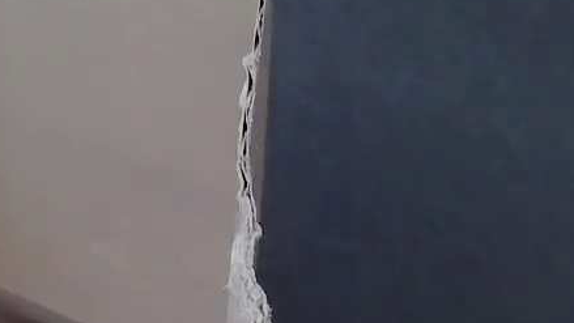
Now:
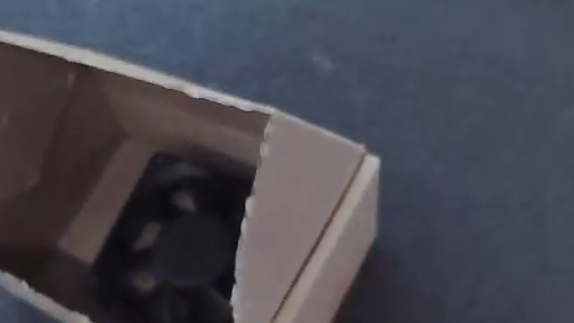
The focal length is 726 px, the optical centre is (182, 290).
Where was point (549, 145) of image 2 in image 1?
[561, 288]
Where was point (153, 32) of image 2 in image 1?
hidden
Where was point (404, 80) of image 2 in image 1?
[357, 200]
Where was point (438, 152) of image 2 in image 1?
[401, 314]
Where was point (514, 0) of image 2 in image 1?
[516, 57]
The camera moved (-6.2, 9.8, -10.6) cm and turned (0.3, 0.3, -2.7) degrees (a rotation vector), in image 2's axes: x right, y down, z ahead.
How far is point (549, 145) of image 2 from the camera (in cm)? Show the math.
Same point in image 1: (561, 288)
Lens distortion: too large to triangulate
Estimated depth ~ 38.2 cm
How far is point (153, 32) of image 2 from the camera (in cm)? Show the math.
Same point in image 1: hidden, so can't triangulate
Estimated depth ~ 47.7 cm
